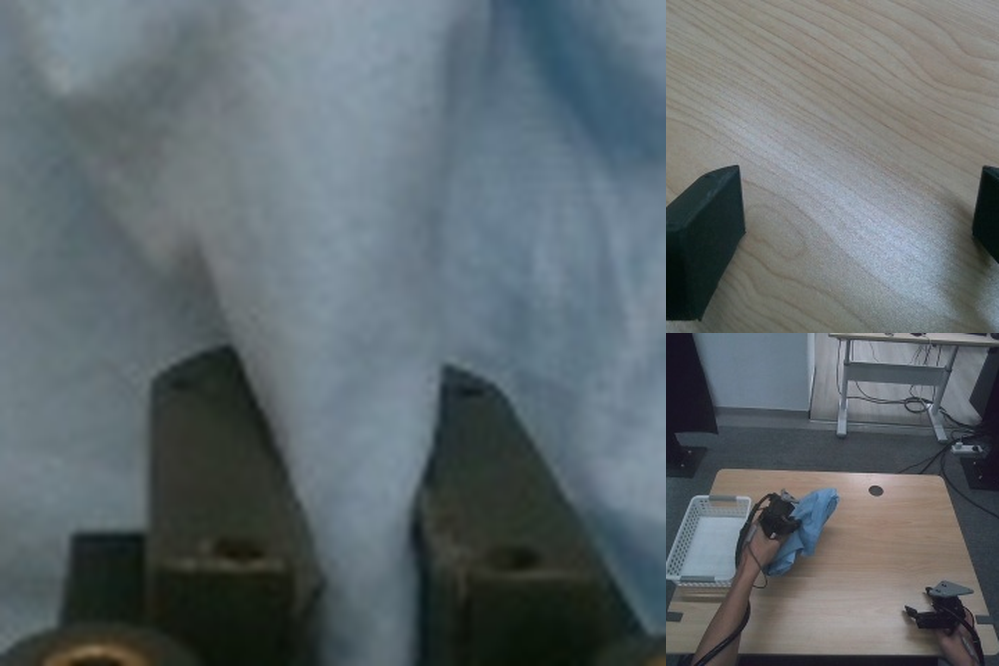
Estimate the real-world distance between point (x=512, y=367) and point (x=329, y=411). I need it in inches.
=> 1.3
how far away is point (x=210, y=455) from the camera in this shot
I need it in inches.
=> 3.7
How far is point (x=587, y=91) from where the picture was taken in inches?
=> 5.0
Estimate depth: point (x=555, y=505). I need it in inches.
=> 3.5
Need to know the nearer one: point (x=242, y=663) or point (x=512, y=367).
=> point (x=242, y=663)
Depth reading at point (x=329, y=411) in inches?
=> 3.7
